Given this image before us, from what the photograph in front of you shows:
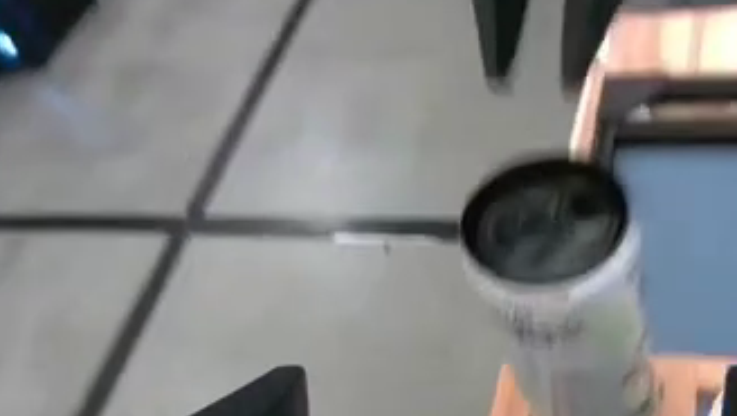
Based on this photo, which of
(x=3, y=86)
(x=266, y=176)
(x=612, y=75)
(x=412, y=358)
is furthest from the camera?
(x=3, y=86)

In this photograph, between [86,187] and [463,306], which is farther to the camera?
[86,187]

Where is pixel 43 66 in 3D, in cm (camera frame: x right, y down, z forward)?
(-127.0, -54.9, 308.1)

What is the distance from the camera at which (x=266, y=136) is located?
226.4 cm

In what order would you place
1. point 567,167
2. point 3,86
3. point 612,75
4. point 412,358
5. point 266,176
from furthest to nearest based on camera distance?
point 3,86 → point 266,176 → point 412,358 → point 612,75 → point 567,167

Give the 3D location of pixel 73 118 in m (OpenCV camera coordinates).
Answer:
(-1.035, -0.310, 2.735)

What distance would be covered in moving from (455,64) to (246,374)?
3.544 ft

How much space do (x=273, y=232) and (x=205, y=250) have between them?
19.6 centimetres

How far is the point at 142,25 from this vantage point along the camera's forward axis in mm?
3016

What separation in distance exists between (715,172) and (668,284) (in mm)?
125

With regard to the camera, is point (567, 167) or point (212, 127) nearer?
point (567, 167)

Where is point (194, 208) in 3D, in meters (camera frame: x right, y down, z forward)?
(-0.491, 0.005, 2.159)

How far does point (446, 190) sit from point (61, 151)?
1453mm

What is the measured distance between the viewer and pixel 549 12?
2.215m

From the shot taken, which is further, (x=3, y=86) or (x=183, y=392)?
(x=3, y=86)

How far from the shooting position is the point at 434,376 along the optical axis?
1.501 meters

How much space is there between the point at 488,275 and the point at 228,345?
162.7 cm

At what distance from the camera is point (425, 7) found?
95.58 inches

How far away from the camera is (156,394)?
5.738 ft

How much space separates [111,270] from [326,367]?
80.5cm

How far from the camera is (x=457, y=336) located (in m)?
1.545

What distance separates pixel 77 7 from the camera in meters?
3.090

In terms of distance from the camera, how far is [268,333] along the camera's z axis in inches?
68.67
